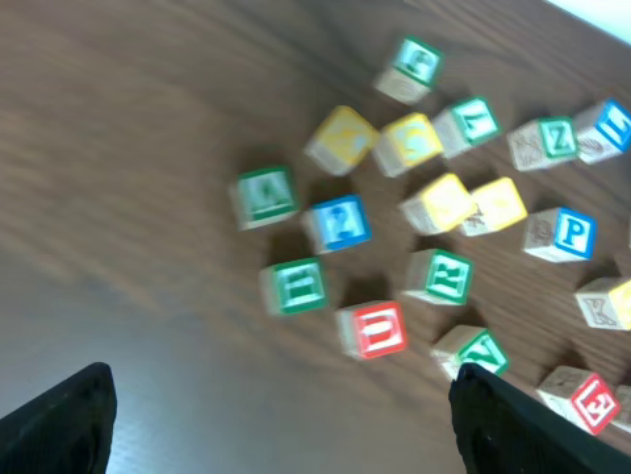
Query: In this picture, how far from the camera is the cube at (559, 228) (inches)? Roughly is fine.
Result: ~12 inches.
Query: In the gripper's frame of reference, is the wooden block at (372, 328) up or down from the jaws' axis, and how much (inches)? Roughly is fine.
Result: Down 4 inches.
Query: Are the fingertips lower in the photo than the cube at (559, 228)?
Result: Yes.
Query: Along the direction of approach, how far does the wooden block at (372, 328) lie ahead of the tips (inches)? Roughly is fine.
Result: ~5 inches.
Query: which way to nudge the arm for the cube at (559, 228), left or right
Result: Right.
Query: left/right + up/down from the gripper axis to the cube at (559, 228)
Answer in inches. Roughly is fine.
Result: Right 8 inches, down 2 inches.
